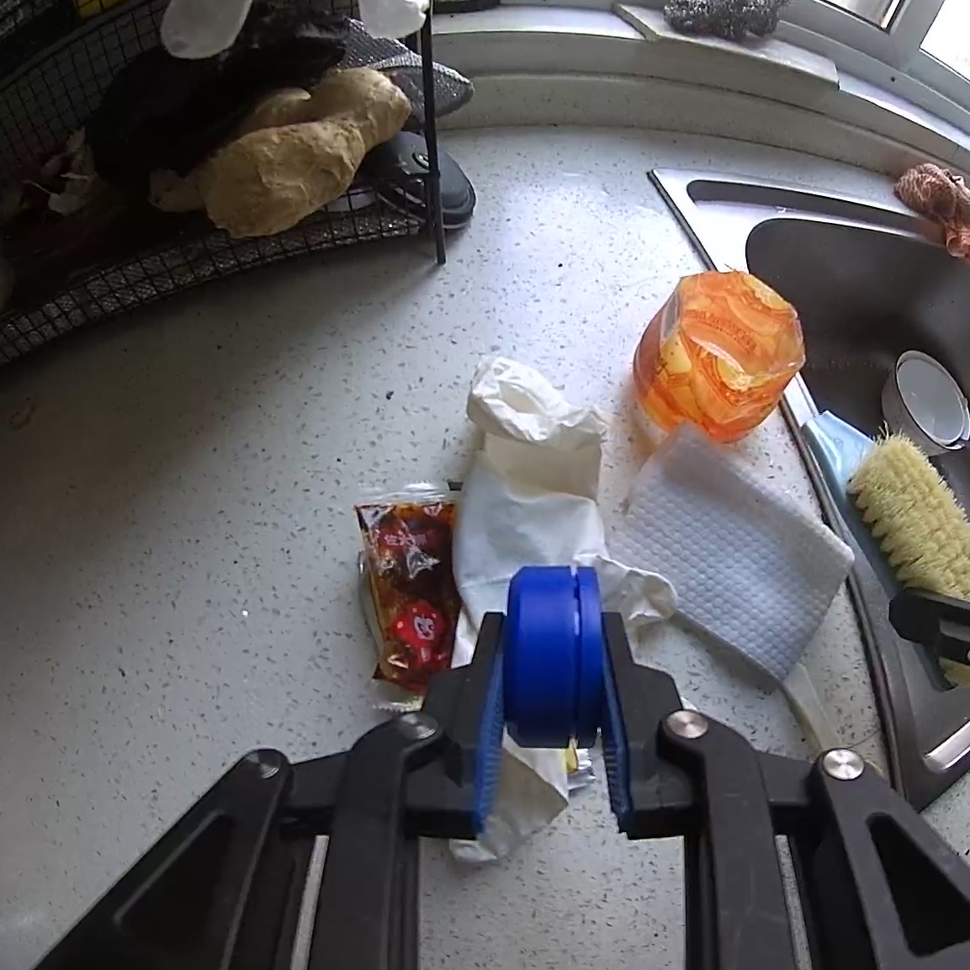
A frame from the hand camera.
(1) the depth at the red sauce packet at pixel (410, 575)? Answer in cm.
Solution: Somewhere near 16 cm.
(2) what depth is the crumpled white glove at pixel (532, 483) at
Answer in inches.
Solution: Estimated at 7 in.
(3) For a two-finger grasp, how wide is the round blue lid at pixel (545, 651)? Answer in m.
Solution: Approximately 0.02 m.
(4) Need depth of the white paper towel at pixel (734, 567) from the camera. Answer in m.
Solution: 0.18 m from the camera.
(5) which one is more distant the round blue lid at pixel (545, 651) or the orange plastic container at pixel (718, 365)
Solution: The orange plastic container is deeper.
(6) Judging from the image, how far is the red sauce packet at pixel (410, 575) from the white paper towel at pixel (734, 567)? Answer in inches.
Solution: 5 in or so.
